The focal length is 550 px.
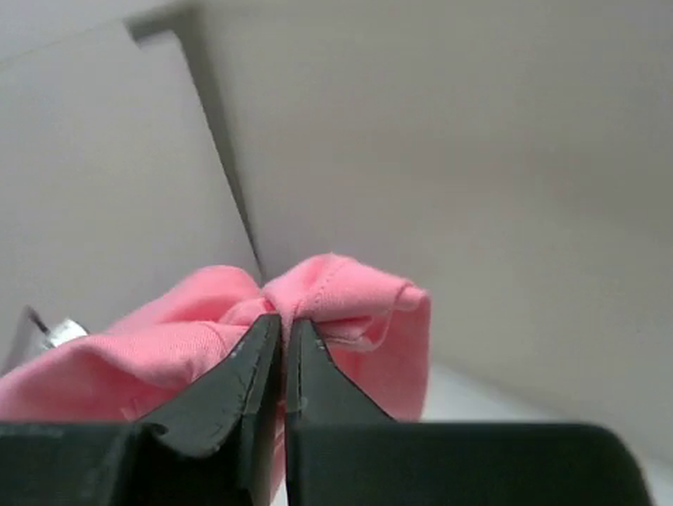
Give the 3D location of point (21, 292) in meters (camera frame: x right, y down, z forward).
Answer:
(-0.462, 0.058, 0.781)

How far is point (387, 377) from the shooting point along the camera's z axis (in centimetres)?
15.9

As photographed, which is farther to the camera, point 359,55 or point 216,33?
point 216,33

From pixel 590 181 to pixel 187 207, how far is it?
2.114 feet

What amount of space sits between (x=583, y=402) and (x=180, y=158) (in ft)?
2.293

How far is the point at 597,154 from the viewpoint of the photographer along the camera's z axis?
1.721ft

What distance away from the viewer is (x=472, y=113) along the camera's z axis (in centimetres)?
59.4

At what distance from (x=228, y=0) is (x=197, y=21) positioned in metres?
0.099

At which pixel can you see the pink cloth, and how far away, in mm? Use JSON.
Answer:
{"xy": [338, 300], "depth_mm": 144}

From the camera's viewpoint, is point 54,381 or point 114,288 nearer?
point 54,381

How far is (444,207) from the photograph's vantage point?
680mm

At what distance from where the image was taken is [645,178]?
506mm

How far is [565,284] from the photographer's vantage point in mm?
613

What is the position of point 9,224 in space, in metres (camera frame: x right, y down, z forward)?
(-0.460, -0.040, 0.751)

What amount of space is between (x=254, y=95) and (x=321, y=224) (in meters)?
0.221

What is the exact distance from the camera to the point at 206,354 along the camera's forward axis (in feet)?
0.478

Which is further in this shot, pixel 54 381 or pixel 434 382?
pixel 434 382

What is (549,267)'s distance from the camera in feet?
2.026
